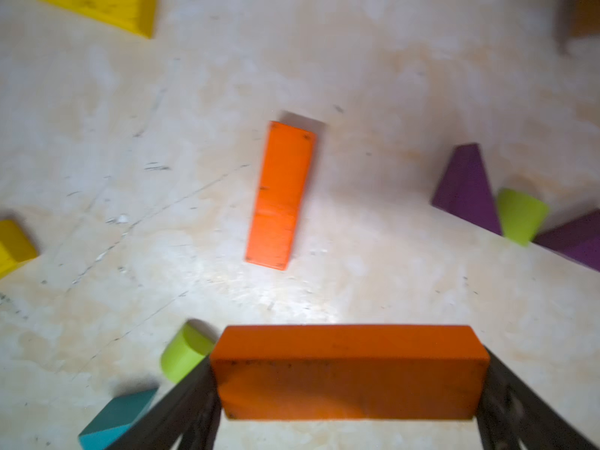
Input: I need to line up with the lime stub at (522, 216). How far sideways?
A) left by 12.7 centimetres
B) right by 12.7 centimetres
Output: B
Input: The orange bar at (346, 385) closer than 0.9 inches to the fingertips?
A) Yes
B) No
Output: A
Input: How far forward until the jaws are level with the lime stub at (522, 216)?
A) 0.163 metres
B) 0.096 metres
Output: B
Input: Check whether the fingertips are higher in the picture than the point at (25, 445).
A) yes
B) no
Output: A
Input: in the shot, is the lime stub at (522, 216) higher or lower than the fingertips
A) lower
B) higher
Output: B
